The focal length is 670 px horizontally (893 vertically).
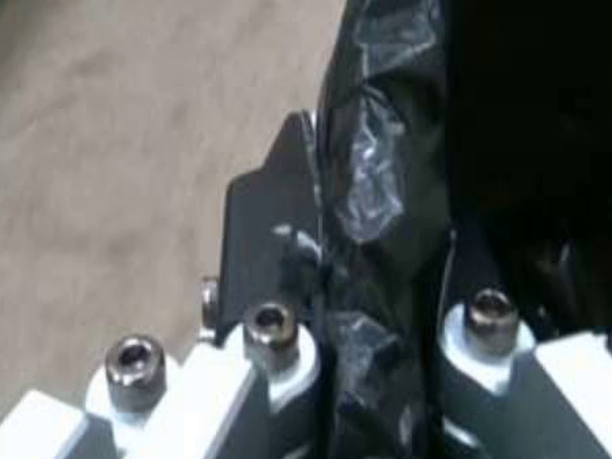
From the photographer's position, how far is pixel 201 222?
0.583 metres

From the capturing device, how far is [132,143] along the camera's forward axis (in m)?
0.649

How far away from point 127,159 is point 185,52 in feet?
0.452

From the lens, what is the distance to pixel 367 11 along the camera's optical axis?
120mm

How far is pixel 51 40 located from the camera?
76.4 cm

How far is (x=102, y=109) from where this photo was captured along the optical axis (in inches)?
26.89

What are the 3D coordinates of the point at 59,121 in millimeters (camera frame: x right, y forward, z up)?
(-263, 678, 86)

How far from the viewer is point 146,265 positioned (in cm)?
56.0

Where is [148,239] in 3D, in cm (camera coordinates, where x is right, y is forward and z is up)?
(-14.0, 57.6, -0.7)

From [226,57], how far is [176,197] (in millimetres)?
164

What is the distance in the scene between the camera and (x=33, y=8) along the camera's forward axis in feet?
2.644

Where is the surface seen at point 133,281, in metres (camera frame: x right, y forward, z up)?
(-0.146, 0.552, -0.033)

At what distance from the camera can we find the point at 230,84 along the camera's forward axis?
68.6cm

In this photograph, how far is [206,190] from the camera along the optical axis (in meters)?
0.604
